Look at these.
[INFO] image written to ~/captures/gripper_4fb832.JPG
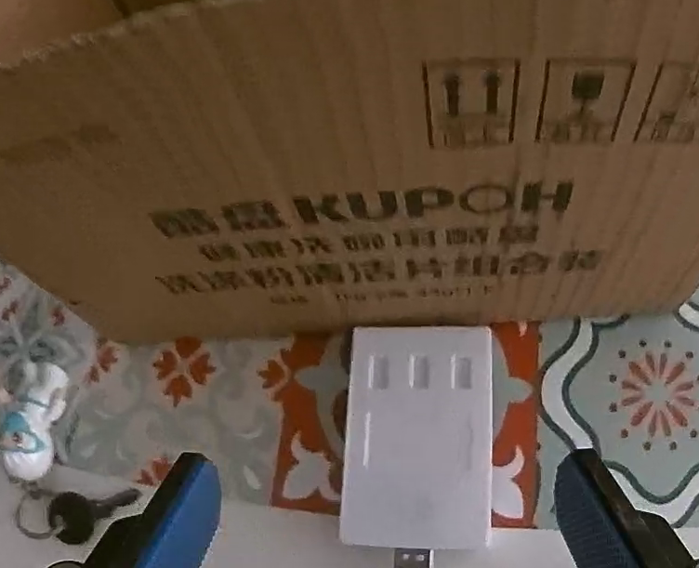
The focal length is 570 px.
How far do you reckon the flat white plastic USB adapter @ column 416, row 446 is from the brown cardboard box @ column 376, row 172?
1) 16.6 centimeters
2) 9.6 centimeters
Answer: 2
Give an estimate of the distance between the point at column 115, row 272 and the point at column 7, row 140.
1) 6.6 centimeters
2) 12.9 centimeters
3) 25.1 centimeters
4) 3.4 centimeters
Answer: 1
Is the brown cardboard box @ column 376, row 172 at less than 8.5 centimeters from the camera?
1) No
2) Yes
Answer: 1
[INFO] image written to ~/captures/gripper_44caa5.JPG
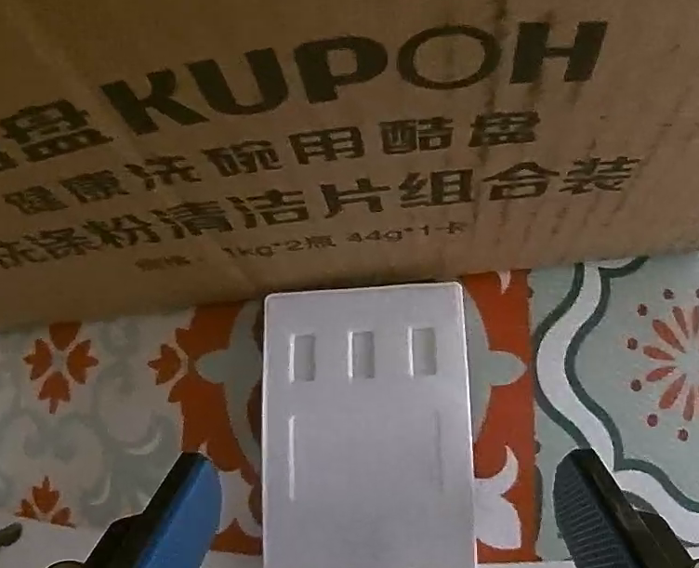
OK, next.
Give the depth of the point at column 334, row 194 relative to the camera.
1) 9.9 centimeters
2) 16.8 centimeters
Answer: 1
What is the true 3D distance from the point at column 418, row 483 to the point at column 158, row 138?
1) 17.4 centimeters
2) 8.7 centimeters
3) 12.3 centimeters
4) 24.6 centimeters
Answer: 2
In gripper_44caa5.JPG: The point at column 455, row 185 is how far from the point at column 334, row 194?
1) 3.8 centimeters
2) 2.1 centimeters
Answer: 2
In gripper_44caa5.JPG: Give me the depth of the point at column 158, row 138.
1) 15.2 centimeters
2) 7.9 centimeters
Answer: 2
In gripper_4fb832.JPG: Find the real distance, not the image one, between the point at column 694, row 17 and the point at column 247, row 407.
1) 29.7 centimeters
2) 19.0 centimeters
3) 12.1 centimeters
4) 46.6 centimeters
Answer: 2
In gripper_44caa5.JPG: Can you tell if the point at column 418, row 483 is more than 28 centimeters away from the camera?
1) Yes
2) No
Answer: 2
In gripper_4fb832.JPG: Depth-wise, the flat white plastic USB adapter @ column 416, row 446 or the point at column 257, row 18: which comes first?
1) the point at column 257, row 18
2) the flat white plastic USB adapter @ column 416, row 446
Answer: 1
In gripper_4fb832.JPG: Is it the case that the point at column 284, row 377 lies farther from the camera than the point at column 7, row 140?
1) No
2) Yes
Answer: 2
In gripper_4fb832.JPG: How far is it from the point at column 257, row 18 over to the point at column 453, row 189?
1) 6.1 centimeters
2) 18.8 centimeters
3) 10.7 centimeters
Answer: 1
